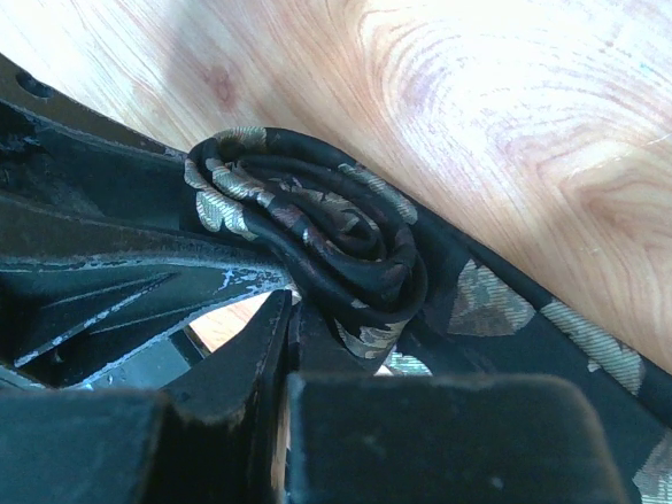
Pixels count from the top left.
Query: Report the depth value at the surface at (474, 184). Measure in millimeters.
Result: The z-distance from the camera to the surface at (474, 184) is 133 mm.
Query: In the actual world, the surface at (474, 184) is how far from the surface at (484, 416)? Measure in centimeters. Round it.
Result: The Euclidean distance from the surface at (474, 184) to the surface at (484, 416) measures 11 cm.
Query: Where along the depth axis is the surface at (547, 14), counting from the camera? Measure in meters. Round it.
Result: In this image, the depth of the surface at (547, 14) is roughly 0.11 m.
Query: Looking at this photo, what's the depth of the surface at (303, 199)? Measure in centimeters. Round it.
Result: The range from the camera to the surface at (303, 199) is 14 cm.
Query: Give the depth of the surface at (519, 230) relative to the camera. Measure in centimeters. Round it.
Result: The camera sees the surface at (519, 230) at a depth of 13 cm.
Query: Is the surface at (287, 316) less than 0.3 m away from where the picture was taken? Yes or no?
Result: Yes.
